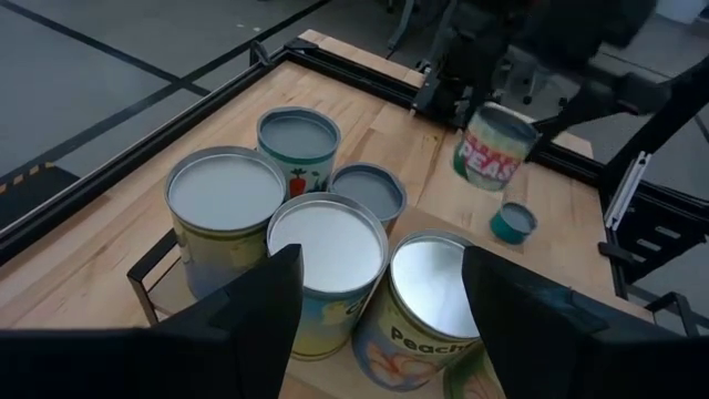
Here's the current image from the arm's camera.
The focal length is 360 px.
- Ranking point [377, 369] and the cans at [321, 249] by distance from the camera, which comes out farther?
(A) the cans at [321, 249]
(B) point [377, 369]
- (B)
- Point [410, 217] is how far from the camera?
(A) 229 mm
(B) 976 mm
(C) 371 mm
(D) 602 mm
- (C)
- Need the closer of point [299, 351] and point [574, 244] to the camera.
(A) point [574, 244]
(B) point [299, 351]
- (B)
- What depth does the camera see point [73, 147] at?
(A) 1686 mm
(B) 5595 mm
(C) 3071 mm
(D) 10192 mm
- (A)
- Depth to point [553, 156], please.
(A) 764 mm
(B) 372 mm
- (A)
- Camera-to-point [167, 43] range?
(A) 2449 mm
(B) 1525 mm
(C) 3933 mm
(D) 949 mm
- (A)
